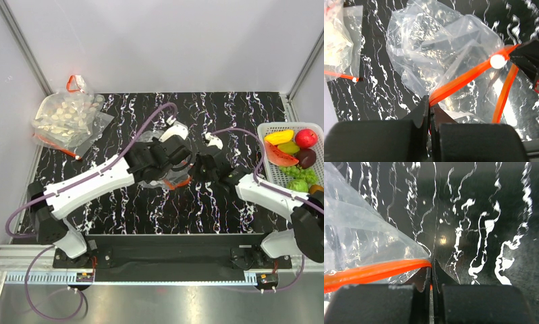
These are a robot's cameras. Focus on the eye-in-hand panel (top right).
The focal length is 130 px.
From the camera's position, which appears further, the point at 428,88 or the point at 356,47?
the point at 356,47

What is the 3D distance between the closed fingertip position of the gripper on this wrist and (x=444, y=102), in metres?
0.231

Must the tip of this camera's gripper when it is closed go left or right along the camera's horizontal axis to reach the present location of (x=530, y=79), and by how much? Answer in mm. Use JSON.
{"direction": "right", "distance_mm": 144}

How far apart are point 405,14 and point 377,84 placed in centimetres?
24.5

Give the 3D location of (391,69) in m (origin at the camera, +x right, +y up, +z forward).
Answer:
(-0.134, 0.043, 0.428)

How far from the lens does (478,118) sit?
34.5 cm

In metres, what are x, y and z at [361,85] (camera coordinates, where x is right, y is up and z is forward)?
(-0.256, -0.011, 0.474)

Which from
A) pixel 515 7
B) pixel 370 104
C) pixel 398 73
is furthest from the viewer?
pixel 370 104

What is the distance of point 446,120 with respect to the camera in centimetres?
8.2

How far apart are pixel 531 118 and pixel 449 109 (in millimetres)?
197

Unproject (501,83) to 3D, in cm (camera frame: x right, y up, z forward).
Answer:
(17.1, -0.3, 32.2)

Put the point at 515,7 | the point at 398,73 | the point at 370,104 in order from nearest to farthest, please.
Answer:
the point at 515,7
the point at 398,73
the point at 370,104

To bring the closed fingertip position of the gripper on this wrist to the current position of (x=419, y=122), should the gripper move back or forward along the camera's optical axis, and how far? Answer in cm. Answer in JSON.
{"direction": "back", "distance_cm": 7.3}

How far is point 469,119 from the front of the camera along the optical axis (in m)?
0.353

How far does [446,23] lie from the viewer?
0.360 meters

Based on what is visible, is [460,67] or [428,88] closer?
[460,67]

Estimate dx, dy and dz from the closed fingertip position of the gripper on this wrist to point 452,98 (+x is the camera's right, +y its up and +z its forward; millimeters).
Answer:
(60, -27, 216)

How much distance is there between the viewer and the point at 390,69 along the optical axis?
0.429 meters

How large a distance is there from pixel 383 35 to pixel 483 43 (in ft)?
1.028

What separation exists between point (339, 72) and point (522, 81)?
59.6cm

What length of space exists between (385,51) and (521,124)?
0.437 metres

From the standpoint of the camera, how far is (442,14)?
0.361m

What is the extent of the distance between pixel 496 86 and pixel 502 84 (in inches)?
0.57

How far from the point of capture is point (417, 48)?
39.0 centimetres

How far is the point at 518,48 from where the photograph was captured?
193 mm

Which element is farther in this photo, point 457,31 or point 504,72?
point 457,31

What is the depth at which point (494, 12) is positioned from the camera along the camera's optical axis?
31.8 centimetres
